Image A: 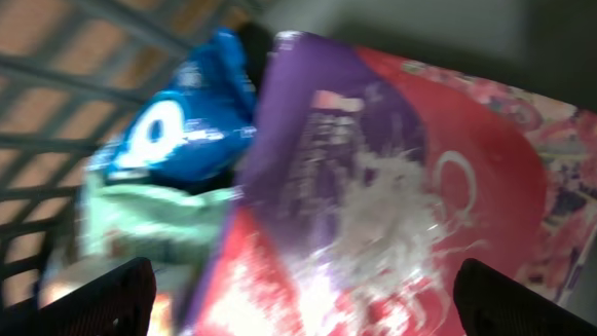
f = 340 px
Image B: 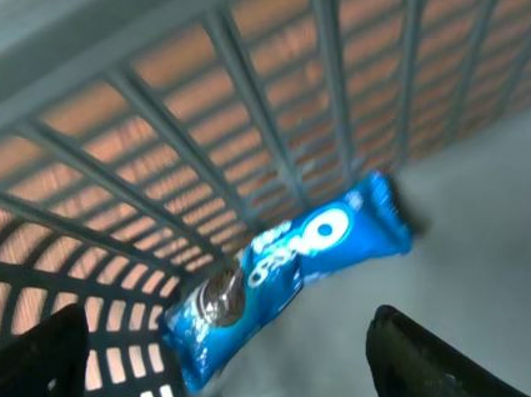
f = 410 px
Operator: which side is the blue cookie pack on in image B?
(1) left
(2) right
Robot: (2) right
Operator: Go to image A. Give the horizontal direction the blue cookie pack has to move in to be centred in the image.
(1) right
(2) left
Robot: (1) right
